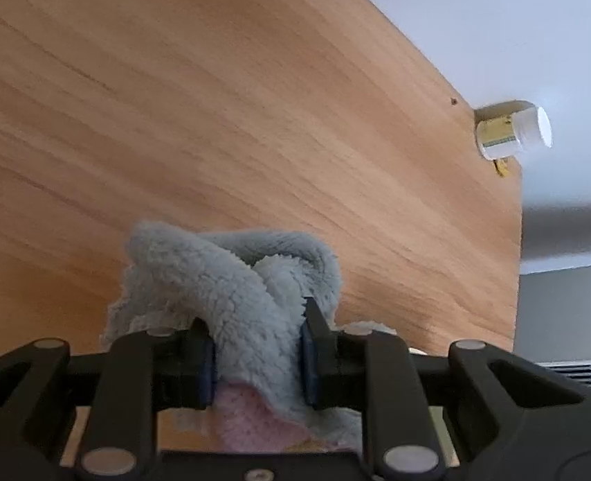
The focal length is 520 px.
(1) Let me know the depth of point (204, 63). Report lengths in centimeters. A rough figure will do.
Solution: About 25 cm.
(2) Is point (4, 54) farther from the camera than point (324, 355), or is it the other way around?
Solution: Point (4, 54).
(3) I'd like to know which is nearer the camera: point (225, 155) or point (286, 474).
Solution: Point (286, 474).
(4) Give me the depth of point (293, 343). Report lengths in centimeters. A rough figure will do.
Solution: About 11 cm.
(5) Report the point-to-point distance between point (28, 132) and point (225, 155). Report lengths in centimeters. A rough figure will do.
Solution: About 10 cm.
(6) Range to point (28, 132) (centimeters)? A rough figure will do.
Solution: About 18 cm.
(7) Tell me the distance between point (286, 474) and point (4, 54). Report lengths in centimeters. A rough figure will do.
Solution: About 19 cm.
